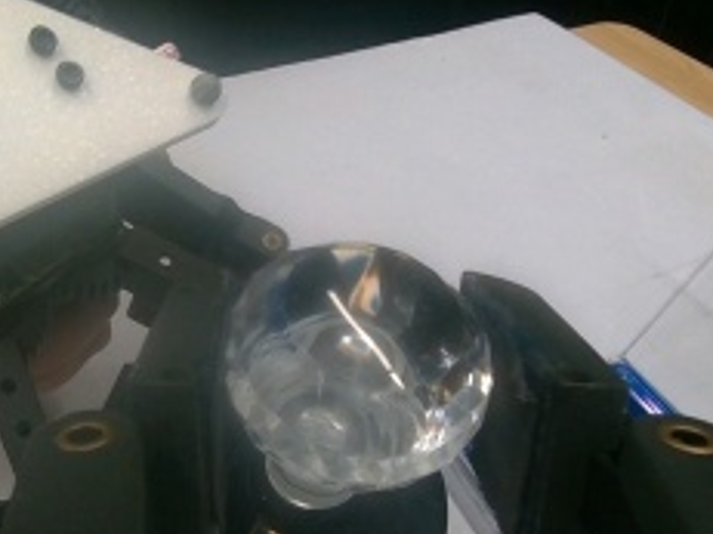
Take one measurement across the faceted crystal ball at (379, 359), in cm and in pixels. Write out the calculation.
Real size ≈ 3.2 cm
Edges: (233, 399), (481, 332)
Apparent size = sqrt((481 - 233)^2 + (399 - 332)^2) = 257 px
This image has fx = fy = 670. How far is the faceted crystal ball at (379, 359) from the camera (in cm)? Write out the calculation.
Depth = focal length * real size / apparent size = 670 * 3.2 / 257 = 8.3 cm
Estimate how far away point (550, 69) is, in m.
0.484
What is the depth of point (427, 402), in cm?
8.1
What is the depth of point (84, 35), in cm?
11.6
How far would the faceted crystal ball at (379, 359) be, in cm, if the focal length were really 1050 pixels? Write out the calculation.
Depth = focal length * real size / apparent size = 1050 * 3.2 / 257 = 13.1 cm
